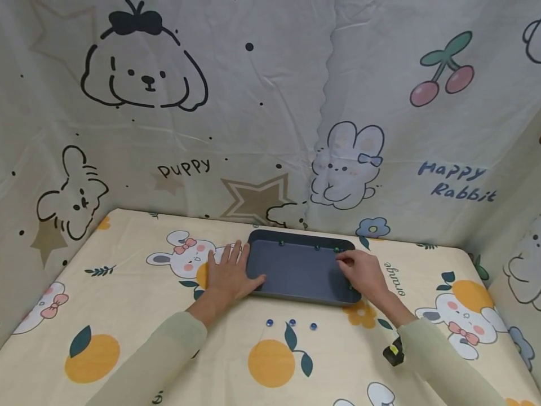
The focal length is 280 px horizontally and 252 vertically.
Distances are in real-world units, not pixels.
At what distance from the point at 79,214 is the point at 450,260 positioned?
94.5 cm

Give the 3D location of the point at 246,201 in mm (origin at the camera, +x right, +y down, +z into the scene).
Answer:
(-63, -5, 735)

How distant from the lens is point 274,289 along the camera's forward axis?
62.7 cm

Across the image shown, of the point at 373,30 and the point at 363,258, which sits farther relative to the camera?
the point at 363,258

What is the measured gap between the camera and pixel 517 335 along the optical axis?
564 millimetres

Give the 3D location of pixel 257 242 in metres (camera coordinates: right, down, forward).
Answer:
(-0.034, 0.114, 0.716)

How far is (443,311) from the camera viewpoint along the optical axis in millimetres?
618

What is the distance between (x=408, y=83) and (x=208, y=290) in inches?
21.79

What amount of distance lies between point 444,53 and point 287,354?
25.54 inches

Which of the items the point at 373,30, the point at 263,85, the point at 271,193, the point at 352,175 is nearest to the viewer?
the point at 373,30

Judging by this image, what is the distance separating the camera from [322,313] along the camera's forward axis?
59.5 cm

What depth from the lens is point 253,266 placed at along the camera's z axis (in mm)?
668

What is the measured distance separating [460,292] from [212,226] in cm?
64.1

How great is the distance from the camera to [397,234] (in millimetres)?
764

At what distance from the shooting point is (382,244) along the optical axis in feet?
2.499

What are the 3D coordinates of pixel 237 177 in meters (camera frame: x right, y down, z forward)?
(-0.077, -0.068, 0.663)

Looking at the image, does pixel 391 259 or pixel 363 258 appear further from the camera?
pixel 391 259

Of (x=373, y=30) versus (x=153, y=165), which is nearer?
(x=373, y=30)

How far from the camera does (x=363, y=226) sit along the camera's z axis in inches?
29.91

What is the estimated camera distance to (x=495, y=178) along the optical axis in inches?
24.62

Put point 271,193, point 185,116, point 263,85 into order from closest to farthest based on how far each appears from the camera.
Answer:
point 263,85
point 185,116
point 271,193

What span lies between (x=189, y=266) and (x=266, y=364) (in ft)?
0.953

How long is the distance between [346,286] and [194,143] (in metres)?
0.500
